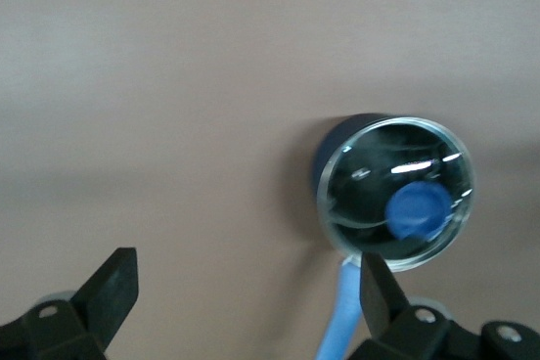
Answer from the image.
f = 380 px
Query: From the wrist camera, does the knob located at (420,211) show up left or right of the gripper?
Result: right
Query: I'm aiming for the pot located at (368,174): left or right from here?
Result: right
Query: What is the depth gap between the gripper fingertips and the pot located at (368,174), along the approach direction only? (Unit: mm) Just the number.
Result: 275
Query: Please estimate how far the knob located at (420,211) lies ahead of the gripper tips along its pointing axis. (Unit: mm) Just the number.
Result: 198
